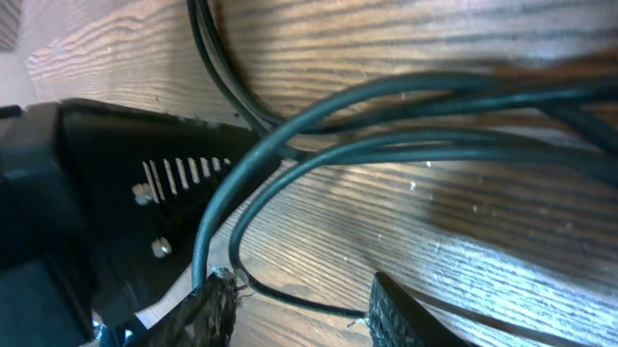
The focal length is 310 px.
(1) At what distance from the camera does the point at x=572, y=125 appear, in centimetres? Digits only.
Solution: 7.4
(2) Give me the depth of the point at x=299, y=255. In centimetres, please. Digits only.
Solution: 16.3
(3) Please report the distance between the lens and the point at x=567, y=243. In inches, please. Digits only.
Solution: 3.2
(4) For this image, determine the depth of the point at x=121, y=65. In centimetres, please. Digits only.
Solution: 24.7
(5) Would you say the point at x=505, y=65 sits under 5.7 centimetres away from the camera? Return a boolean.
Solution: false
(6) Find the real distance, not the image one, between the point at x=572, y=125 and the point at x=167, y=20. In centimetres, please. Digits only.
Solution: 19.6
